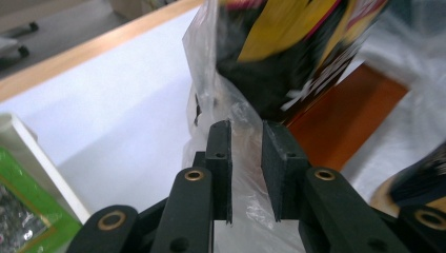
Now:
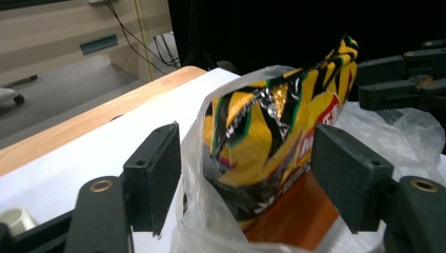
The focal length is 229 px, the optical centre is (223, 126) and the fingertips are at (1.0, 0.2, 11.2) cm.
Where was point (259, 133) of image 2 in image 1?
out of view
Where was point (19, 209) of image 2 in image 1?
[9, 114]
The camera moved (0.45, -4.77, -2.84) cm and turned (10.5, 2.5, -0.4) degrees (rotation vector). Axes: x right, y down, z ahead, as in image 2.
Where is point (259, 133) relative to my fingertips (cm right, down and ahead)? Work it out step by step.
In image 1: out of view, so can't triangulate
Estimated depth: about 12.0 cm
Right of the camera = (x - centre x) * depth / focal length = (259 - 223) * 12.0 / 229 = 1.9 cm
Down from the camera = (y - centre y) * depth / focal length = (133 - 126) * 12.0 / 229 = 0.4 cm
From the fingertips = (right, down, depth) - fingertips = (1.9, 0.4, 12.0) - (1.0, 0.2, 11.2) = (0.9, 0.2, 0.8) cm
Between the fingers? maybe
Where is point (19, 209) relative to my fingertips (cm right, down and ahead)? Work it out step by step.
In image 1: (9, 114)
Lens distortion: small
With the camera's turn undone = (9, 114) rotated by (-10.5, -2.5, 0.4) degrees = (-12, 155)
Disparity in y = 155 - 209 = -54 px
Pixels from centre = 155 - 126 = 29 px
Depth = (focal length * move down - pixels from centre * move ahead) / disparity = (229 * (-4.77) - 29 * (-2.84)) / (-54) = (-1092.33 - (-82.36)) / (-54) = -1009.97 / (-54) = 18.7 cm
Right of the camera: about -16.9 cm
Down from the camera: about 6.8 cm
From the fingertips = (right, down, depth) - fingertips = (-16.9, 6.8, 18.7) - (1.0, 0.2, 11.2) = (-17.9, 6.6, 7.5) cm
Between the fingers? no
